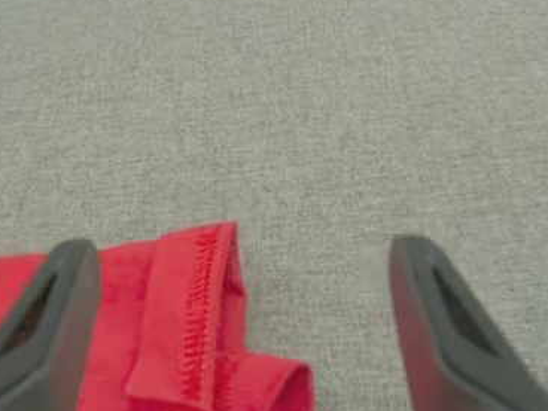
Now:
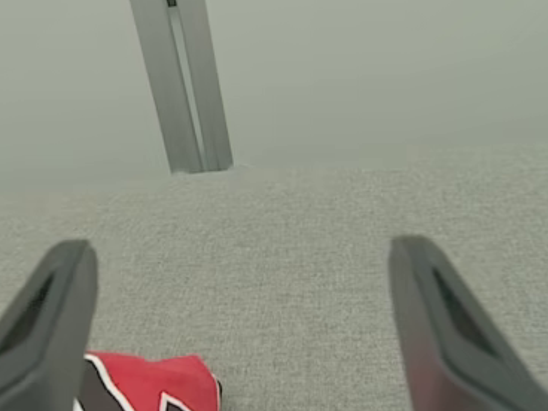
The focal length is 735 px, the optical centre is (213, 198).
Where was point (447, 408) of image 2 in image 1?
on the gripper
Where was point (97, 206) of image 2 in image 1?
out of view
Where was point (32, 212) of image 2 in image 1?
out of view
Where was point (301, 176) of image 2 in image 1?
out of view
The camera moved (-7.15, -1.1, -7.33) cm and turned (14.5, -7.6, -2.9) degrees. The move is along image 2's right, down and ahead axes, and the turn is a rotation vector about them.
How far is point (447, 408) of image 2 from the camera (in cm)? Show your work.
Match in image 1: it moves with the camera, so can't triangulate
Depth ≈ 8.5 cm
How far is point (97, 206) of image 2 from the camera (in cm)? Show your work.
Match in image 1: out of view, so can't triangulate
Depth ≈ 49.4 cm
